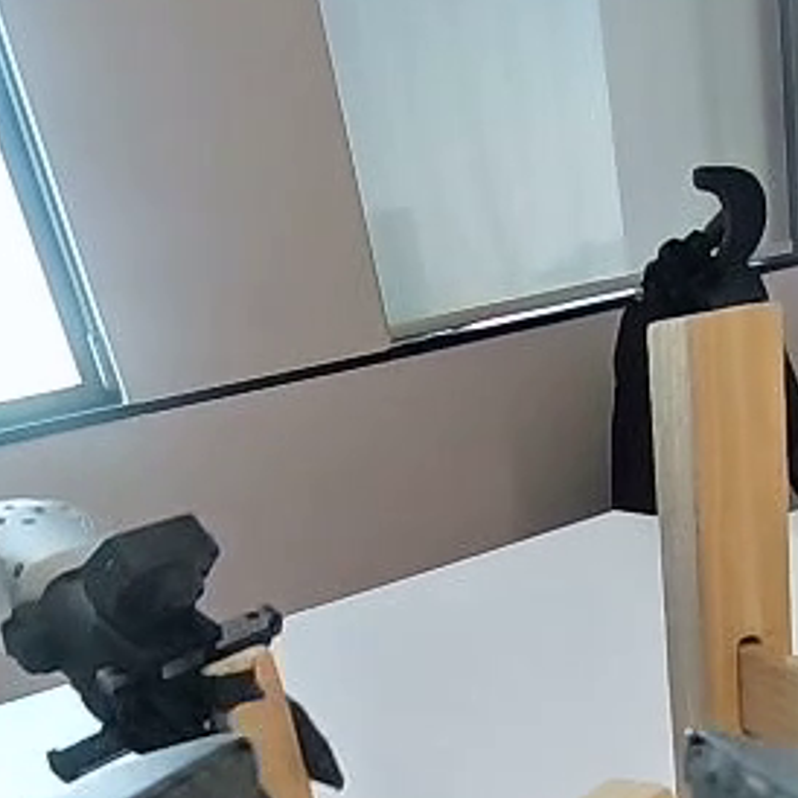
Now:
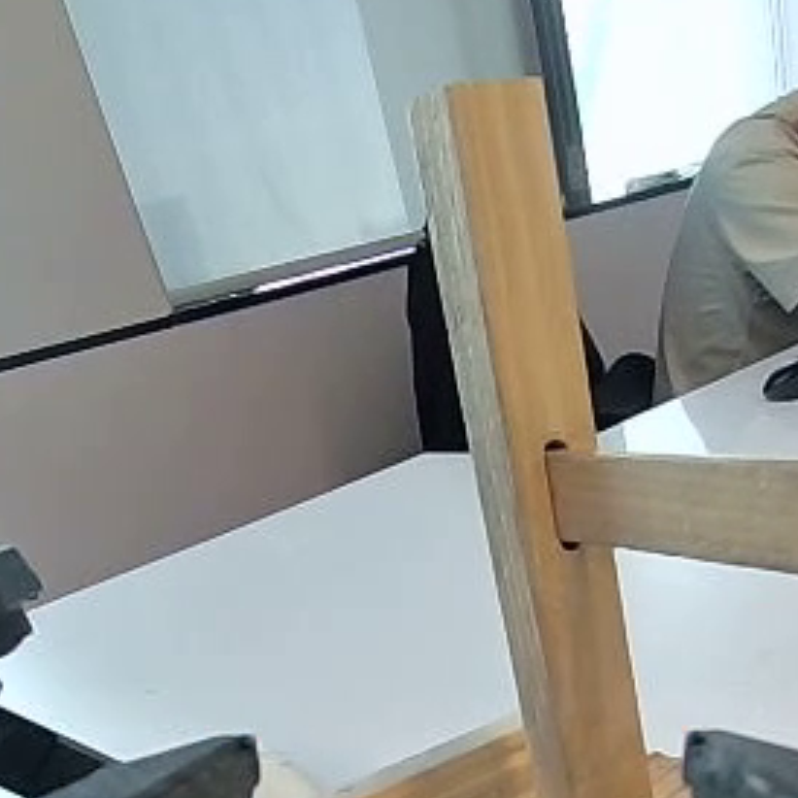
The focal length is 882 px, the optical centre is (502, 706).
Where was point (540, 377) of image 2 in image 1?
[742, 574]
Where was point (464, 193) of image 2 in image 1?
[692, 413]
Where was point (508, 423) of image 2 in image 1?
[705, 618]
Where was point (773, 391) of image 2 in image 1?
out of view
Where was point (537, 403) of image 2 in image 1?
[736, 599]
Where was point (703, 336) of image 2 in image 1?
out of view
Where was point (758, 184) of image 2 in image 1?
out of view
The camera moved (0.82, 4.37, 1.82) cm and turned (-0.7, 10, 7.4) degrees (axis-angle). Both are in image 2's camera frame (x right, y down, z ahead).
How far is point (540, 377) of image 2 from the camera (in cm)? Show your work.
In image 1: (742, 574)
Lens distortion: small
With the camera's turn undone = (742, 574) rotated by (0.7, -10, -7.4) degrees = (564, 548)
Disparity in y = 548 - 377 = 171 px
Pixels from centre = 548 - 706 = -158 px
Depth = (focal length * move down - pixels from centre * move ahead) / disparity = (882 * 4.37 - (-158) * 1.82) / 171 = (3854.34 - (-287.56)) / 171 = 4141.9 / 171 = 24.2 cm
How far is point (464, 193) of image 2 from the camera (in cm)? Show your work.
In image 1: (692, 413)
Lens distortion: small
With the camera's turn undone = (692, 413) rotated by (0.7, -10, -7.4) degrees = (497, 395)
Disparity in y = 395 - 193 = 202 px
Pixels from centre = 395 - 706 = -311 px
Depth = (focal length * move down - pixels from centre * move ahead) / disparity = (882 * 4.37 - (-311) * 1.82) / 202 = (3854.34 - (-566.02)) / 202 = 4420.36 / 202 = 21.9 cm
